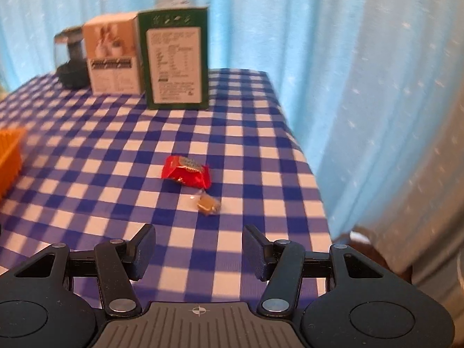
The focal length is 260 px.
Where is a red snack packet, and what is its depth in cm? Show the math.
Pixel: (181, 169)
Edges: (165, 164), (210, 180)
Span in pixels = √((210 − 165)² + (180 − 164)²) = 48 px
Physical span ≈ 6.6 cm
Depth = focal length × physical span / span in pixels = 260 × 6.6 / 48 = 35.8 cm
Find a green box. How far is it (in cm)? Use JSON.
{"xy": [173, 35], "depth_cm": 41.8}
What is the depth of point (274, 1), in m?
0.560
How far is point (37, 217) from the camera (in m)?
0.316
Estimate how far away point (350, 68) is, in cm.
61.4
